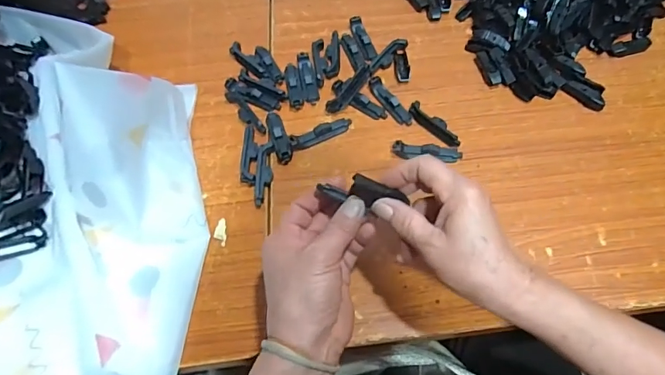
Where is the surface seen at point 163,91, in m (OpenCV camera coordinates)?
(-0.179, -0.103, 0.487)

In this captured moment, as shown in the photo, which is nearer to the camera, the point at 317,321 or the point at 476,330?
the point at 317,321

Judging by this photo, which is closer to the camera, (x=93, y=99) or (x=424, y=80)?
(x=93, y=99)

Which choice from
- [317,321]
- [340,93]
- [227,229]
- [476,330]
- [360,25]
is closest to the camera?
[317,321]

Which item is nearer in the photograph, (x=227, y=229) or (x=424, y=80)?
(x=227, y=229)

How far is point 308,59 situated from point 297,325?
365mm

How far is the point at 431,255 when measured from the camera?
0.300m

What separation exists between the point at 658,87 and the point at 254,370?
0.549 m

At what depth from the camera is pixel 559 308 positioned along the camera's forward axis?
11.00 inches

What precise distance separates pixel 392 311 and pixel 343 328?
98 mm

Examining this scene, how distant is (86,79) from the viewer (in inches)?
15.56

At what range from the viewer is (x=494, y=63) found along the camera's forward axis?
1.704 feet

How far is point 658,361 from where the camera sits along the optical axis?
10.43 inches

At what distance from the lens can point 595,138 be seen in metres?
0.471

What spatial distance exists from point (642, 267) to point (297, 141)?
37.7cm

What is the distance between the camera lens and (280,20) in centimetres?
61.1

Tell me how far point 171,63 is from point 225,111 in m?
0.115

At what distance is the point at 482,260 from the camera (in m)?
0.291

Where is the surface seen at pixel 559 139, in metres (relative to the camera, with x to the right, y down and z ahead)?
(0.263, -0.056, 0.477)

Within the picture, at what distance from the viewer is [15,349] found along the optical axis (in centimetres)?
43.0

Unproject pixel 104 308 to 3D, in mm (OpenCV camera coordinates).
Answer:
(-205, 110, 427)

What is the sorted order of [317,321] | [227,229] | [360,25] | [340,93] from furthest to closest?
[360,25]
[340,93]
[227,229]
[317,321]

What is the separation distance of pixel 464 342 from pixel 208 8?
1.861 feet
